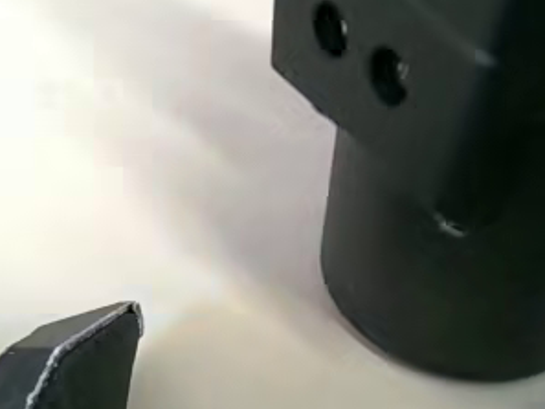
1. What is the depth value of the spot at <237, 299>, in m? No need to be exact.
Depth: 0.11 meters.
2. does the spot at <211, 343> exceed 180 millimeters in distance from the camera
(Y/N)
N.
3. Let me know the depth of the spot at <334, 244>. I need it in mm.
The camera is 114 millimeters from the spot at <334, 244>.
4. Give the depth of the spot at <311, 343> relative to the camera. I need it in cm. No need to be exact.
Roughly 11 centimeters.
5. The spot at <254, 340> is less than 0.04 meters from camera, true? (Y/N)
N.
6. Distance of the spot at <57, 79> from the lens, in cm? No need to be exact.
16 centimeters.
